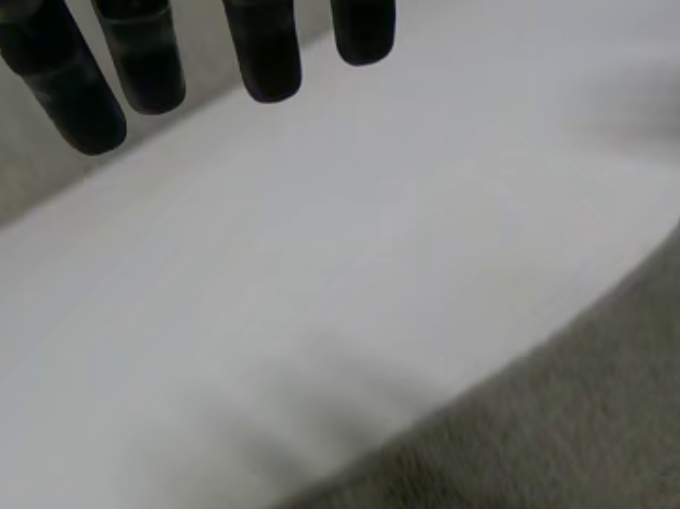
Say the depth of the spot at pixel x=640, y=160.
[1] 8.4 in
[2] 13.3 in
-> [2] 13.3 in
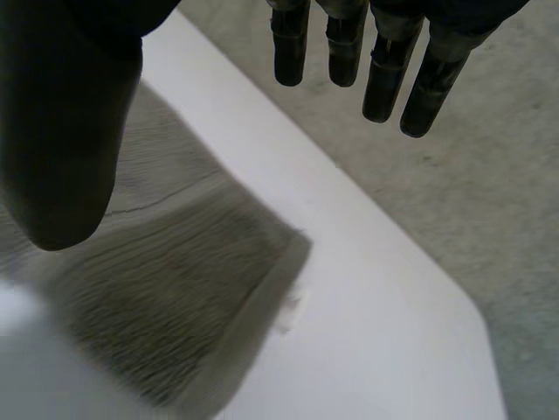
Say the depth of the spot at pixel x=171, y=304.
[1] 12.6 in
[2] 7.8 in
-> [2] 7.8 in
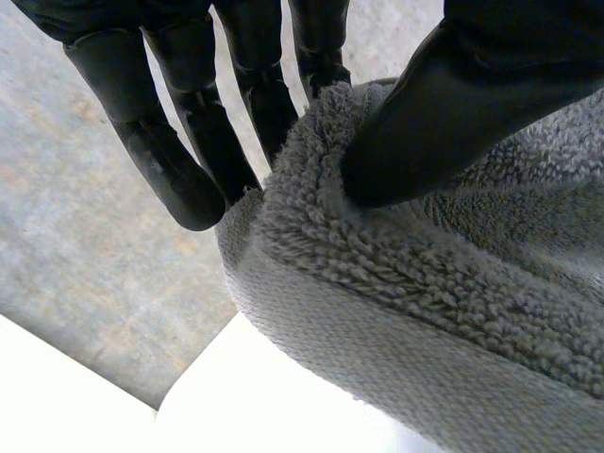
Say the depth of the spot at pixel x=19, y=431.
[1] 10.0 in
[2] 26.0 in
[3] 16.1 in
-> [3] 16.1 in
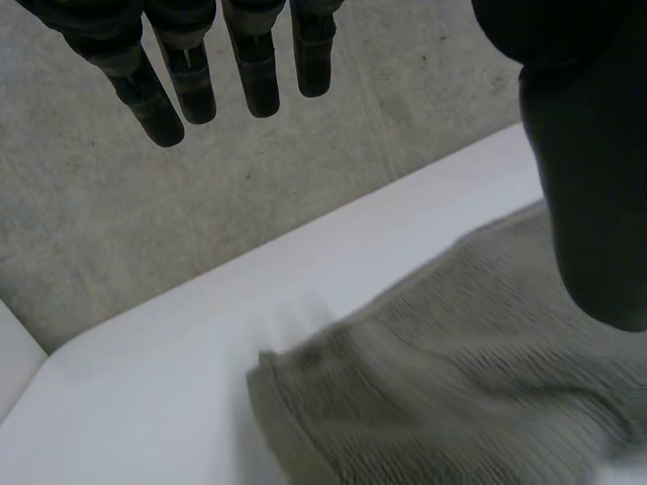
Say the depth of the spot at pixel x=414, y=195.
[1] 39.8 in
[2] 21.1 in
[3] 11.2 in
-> [2] 21.1 in
